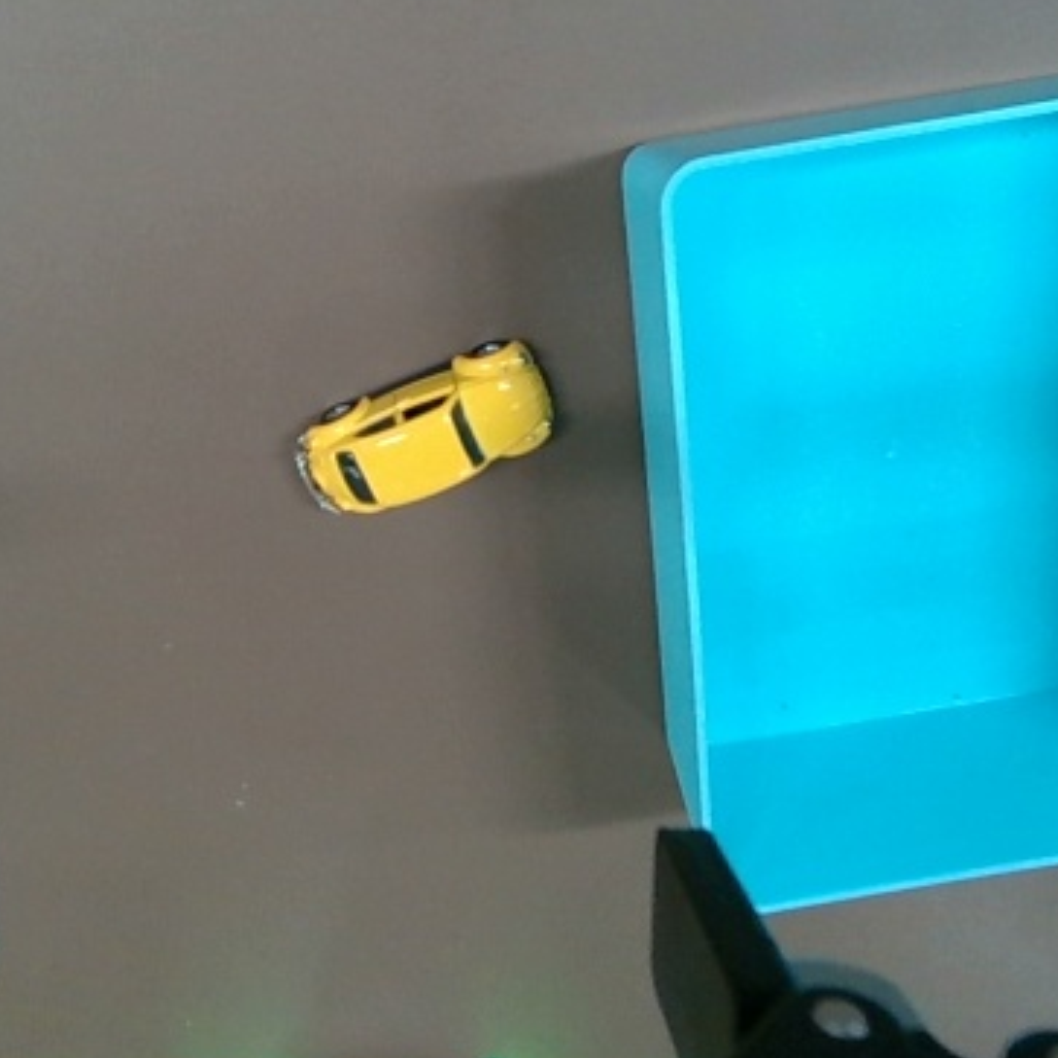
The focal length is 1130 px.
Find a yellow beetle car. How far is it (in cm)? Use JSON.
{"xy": [406, 444], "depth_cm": 46.2}
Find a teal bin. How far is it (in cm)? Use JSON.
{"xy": [989, 351], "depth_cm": 49.6}
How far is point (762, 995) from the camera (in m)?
0.113
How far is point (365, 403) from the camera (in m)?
0.482
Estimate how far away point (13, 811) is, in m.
0.556
